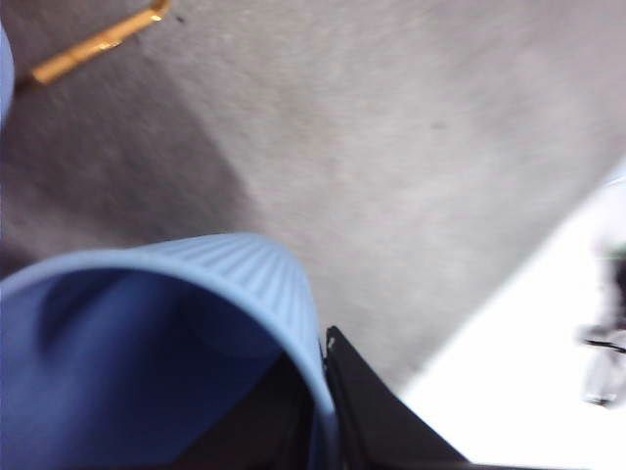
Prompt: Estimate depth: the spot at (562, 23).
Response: Around 0.334 metres.

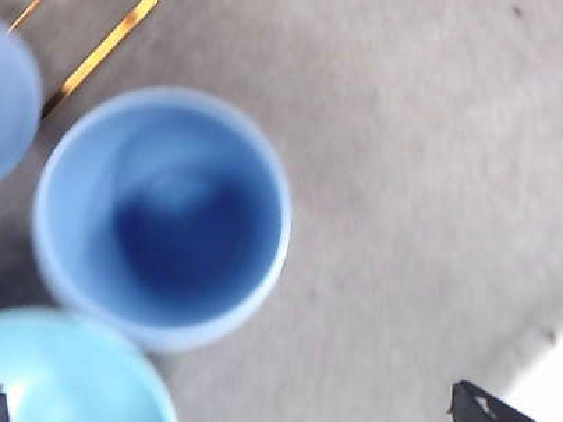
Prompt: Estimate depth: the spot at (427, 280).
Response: Around 0.316 metres.

